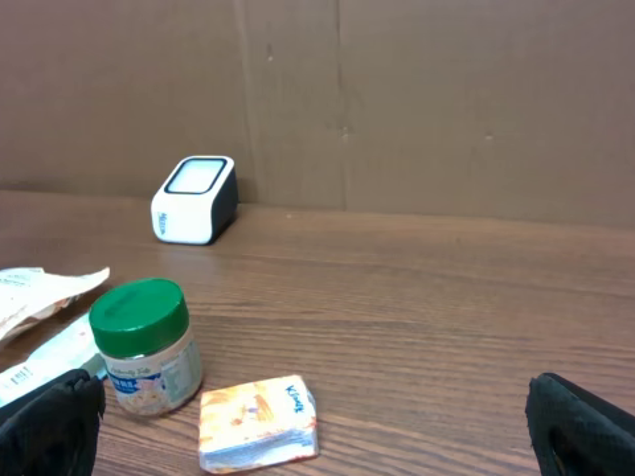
In this photo, the way the pale green packet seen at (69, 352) must go, left or right, to reach the white barcode scanner is right.
toward the jar, the camera-relative depth direction for the white barcode scanner: closer
The white barcode scanner is the target; the vertical direction the pale green packet needs to travel in the image is up.
For the white barcode scanner versus the jar in the camera frame, the vertical direction is up.
the depth move for the white barcode scanner to reach the pale green packet, relative to the camera, is closer
The direction the jar must move sideways to be horizontally centred in the image is right.
